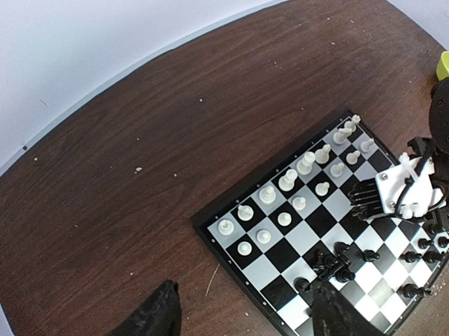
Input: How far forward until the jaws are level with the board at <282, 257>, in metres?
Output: Along where the gripper points, the separation between its tips and the board at <282, 257> is 0.144 m.
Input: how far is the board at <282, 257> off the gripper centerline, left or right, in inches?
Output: Relative to the jaws, the side-to-side position of the board at <282, 257> is 1.6 in to the right.
